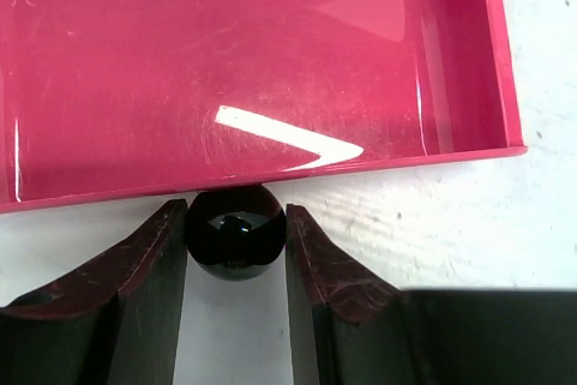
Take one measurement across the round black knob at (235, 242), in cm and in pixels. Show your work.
Real size ≈ 2.6 cm
Edge pixels: (235, 188), (235, 280)
Size in pixels = 280 - 188 = 92 px
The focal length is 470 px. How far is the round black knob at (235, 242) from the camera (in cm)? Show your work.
Depth = focal length * real size / size in pixels = 470 * 2.6 / 92 = 13.3 cm
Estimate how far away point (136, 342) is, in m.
0.084
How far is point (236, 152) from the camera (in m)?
0.169
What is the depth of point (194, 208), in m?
0.135
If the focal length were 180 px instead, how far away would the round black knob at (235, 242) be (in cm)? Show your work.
Depth = focal length * real size / size in pixels = 180 * 2.6 / 92 = 5.1 cm
